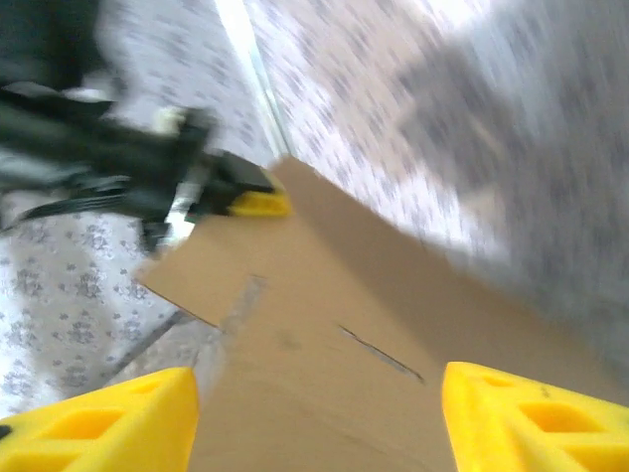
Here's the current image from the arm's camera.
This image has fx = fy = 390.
Q1. How far away does the point at (127,200) sit from the point where this was shot? Tell me briefly.
A1. Depth: 22.4 cm.

Q2. If I'm looking through this camera, how far away is the point at (177,37)? Tell me briefly.
A2. Estimated at 65.1 cm.

Q3. Please determine whether the point at (252,170) is closer to the camera than the point at (121,313). Answer yes or no.
A3. yes

Q4. What distance separates the point at (568,274) from the camera? Answer in a sentence.
A4. The camera is 57.9 cm from the point at (568,274).

Q5. Along the viewing direction, how far away is the point at (356,37)? Tell me briefly.
A5. Looks like 56.9 cm.

Q6. Say the depth of the point at (505,183). Answer in a sentence.
A6. It's 55.5 cm away.

